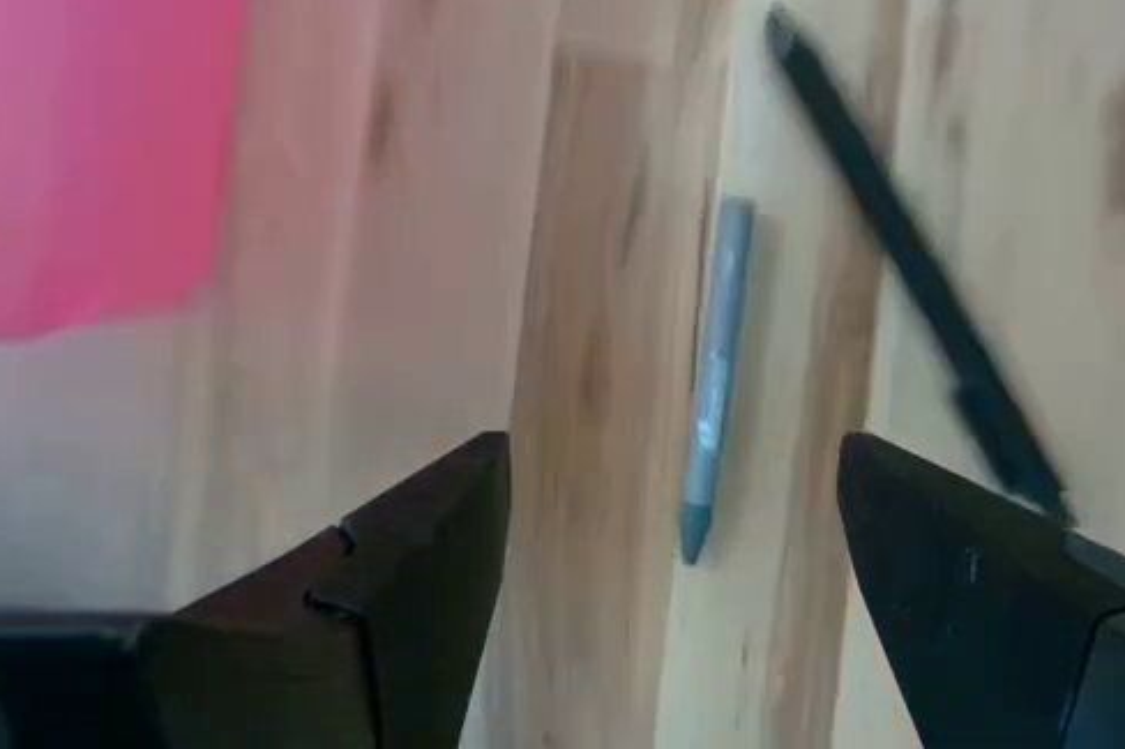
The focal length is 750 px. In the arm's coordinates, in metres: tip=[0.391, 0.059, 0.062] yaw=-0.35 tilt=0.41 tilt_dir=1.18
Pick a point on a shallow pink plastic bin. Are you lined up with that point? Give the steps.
Shallow pink plastic bin: pixel (51, 116)
Going straight down, the gripper lands at: (659, 435)
Error right in the image: about -0.151 m
Error up in the image: about 0.080 m
Image right, in the arm's axes = (cos(yaw), sin(yaw)) = (cos(-0.35), sin(-0.35)) = (0.939, -0.343)
Image up, in the arm's axes = (-sin(yaw), cos(yaw)) = (0.343, 0.939)
Move = error right * image right + error up * image up = -0.151 * (0.939, -0.343) + 0.080 * (0.343, 0.939) = (-0.114, 0.127) m
Goal = tip + move = (0.391, 0.059) + (-0.114, 0.127) = (0.277, 0.186) m
Distance to move = sqrt((-0.114)^2 + 0.127^2) = 0.171 m
Lined up (within 0.02 m)? 0.171 >= 0.02, so no
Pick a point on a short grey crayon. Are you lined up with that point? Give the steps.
Short grey crayon: pixel (718, 372)
Going straight down, the gripper lands at: (659, 435)
Error right in the image: about 0.014 m
Error up in the image: about 0.016 m
Image right, in the arm's axes = (cos(yaw), sin(yaw)) = (cos(-0.35), sin(-0.35)) = (0.939, -0.343)
Image up, in the arm's axes = (-sin(yaw), cos(yaw)) = (0.343, 0.939)
Move = error right * image right + error up * image up = 0.014 * (0.939, -0.343) + 0.016 * (0.343, 0.939) = (0.019, 0.010) m
Goal = tip + move = (0.391, 0.059) + (0.019, 0.010) = (0.410, 0.069) m
Distance to move = sqrt(0.019^2 + 0.010^2) = 0.021 m
Lined up (within 0.02 m)? 0.021 >= 0.02, so no
